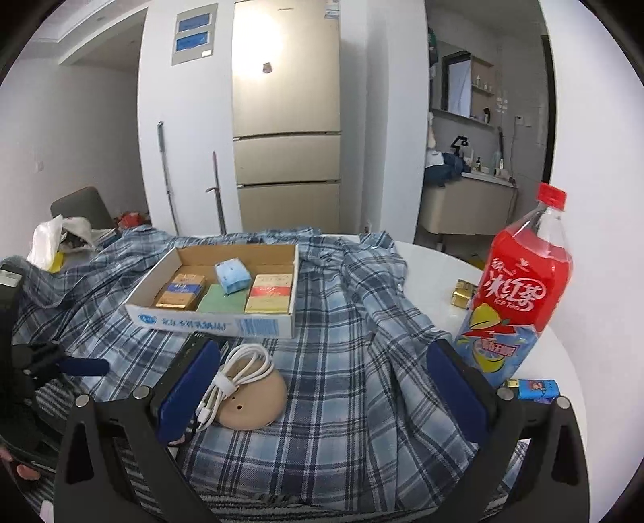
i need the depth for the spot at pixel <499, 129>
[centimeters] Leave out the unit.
144.9
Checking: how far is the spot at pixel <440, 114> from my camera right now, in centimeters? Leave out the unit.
143.3
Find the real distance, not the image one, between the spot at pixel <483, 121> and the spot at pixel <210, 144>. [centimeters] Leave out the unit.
210.6
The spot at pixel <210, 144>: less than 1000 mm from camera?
No
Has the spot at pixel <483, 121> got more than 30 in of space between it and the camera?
Yes
